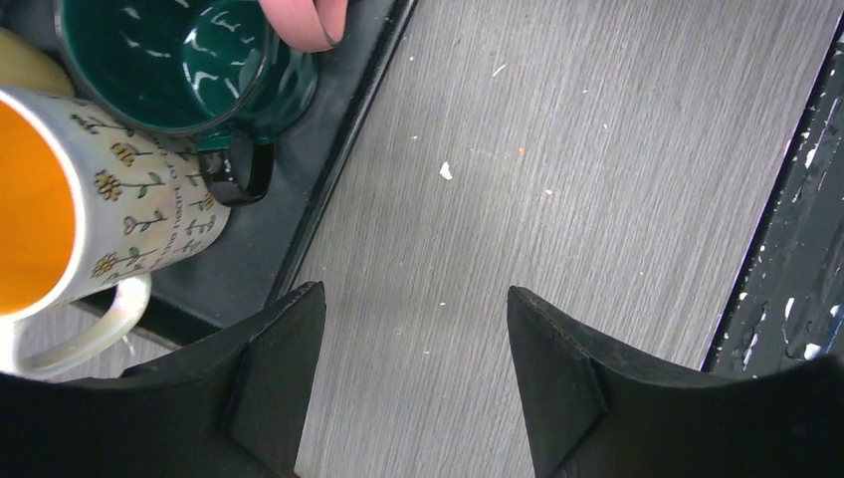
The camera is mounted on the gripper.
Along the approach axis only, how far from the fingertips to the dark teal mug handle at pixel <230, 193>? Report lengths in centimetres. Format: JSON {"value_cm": 6.1}
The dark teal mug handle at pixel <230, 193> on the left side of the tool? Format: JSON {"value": true}
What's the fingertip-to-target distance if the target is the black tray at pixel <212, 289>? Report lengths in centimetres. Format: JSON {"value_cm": 18.4}
